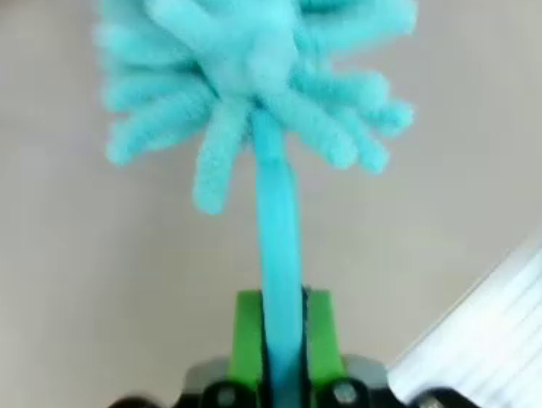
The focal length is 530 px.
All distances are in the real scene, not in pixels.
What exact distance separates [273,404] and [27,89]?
27.9cm

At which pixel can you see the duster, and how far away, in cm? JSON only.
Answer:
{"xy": [254, 18], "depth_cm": 11.2}

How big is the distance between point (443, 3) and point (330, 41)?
0.920 feet

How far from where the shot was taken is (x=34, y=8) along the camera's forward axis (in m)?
0.31

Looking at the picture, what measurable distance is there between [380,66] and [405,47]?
25 millimetres

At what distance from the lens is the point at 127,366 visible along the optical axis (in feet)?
1.19

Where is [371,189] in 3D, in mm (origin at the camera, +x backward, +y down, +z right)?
(-372, -10, 72)

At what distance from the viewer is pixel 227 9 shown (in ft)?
0.36

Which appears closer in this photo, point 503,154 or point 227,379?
point 227,379

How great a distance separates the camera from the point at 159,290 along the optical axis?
0.36 metres

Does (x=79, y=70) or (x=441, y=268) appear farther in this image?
(x=441, y=268)

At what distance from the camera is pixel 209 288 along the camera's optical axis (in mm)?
363

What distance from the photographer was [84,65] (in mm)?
323

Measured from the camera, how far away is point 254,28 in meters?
0.11

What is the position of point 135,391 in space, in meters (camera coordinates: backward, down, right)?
(-0.366, 0.139, -0.098)

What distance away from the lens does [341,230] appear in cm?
37.2

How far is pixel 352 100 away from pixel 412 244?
273 millimetres

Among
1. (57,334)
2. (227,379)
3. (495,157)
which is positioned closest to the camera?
(227,379)
